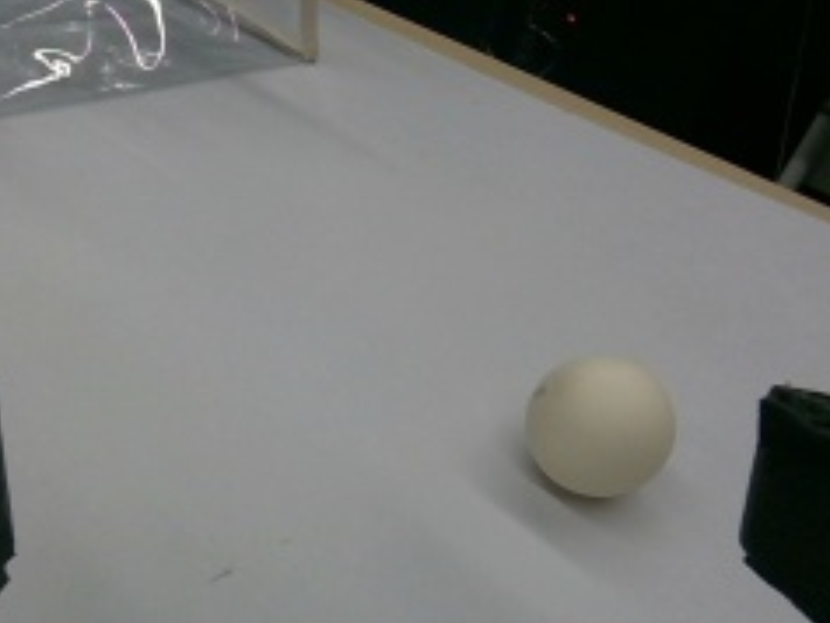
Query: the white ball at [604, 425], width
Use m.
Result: It measures about 0.038 m.
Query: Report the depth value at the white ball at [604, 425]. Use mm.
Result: 199 mm or so.
